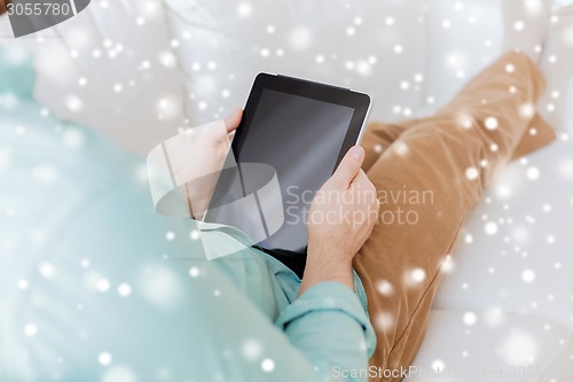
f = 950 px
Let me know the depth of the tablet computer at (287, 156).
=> about 118.5 cm
